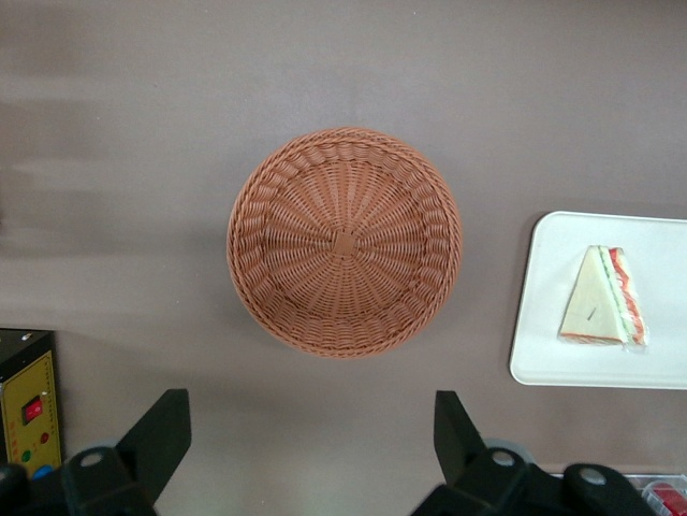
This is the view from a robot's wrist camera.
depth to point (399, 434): 651mm
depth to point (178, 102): 519mm
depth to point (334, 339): 565mm
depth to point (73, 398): 604mm
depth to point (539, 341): 626mm
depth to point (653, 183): 581mm
